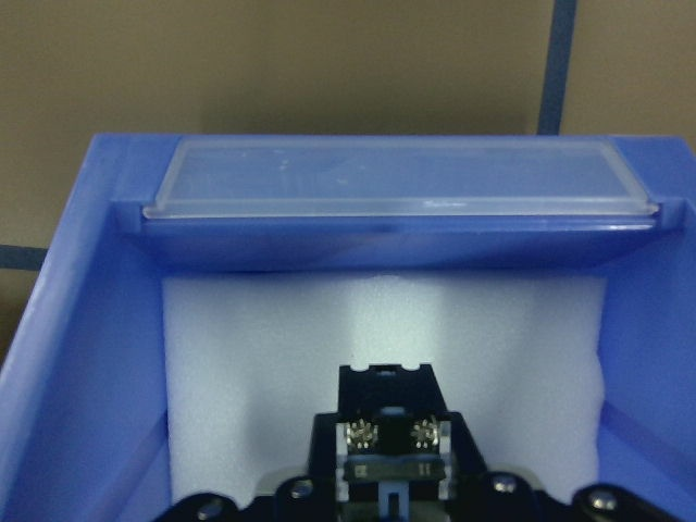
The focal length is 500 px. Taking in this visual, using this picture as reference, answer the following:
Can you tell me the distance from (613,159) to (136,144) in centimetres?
17.3

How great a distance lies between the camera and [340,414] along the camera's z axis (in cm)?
13.9

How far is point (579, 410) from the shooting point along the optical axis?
221 millimetres

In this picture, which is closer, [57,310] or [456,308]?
[57,310]

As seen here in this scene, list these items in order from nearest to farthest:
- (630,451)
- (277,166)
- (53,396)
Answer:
(53,396) → (277,166) → (630,451)

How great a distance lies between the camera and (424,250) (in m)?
0.188

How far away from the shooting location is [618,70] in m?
0.234

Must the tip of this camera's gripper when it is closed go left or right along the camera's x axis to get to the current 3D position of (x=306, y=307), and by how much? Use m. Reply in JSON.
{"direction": "left", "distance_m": 0.031}

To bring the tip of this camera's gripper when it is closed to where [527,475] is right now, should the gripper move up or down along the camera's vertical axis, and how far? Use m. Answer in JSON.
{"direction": "down", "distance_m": 0.037}

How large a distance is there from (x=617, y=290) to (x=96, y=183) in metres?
0.201

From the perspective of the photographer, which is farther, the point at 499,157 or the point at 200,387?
the point at 200,387

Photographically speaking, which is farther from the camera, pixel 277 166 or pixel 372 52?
pixel 372 52

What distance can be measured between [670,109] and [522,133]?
0.072m

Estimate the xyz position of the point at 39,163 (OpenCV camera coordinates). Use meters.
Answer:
(-0.142, -0.042, 0.225)

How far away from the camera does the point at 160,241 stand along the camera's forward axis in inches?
6.73

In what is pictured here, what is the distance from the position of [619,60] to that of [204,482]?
0.266 meters

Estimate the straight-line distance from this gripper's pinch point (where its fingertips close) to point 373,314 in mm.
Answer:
62

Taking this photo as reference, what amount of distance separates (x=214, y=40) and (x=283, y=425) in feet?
0.562

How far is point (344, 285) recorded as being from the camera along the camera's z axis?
20.8cm

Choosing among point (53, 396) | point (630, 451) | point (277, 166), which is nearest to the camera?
point (53, 396)

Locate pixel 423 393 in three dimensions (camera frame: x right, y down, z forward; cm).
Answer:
(2.0, 4.0, 14.8)

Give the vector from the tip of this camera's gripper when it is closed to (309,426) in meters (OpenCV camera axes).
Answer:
(-0.030, 0.012, 0.054)

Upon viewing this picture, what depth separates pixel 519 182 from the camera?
0.178 metres

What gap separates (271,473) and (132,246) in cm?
11.1

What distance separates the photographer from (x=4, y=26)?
21.7 centimetres

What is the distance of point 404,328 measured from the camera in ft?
0.693

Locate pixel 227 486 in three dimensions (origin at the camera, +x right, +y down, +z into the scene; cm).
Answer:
(-5.4, 9.8, 21.5)
